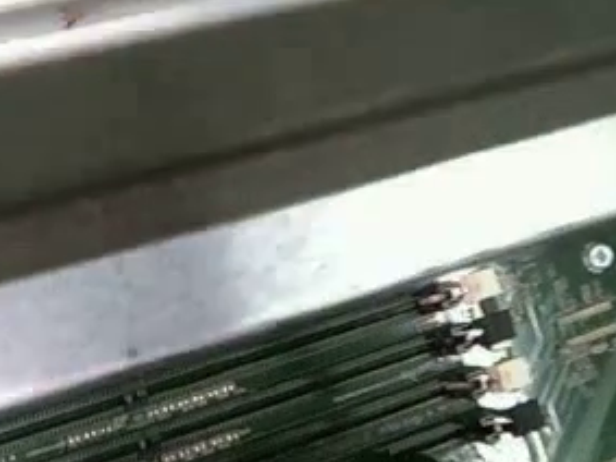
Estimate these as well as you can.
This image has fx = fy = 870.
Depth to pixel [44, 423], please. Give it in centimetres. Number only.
18.7

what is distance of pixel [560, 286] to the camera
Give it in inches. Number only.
8.5

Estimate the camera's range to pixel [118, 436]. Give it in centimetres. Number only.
19.0

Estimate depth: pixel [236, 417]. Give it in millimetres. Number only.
195

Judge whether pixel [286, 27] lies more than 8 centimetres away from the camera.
nope

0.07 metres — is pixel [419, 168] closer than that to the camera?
yep

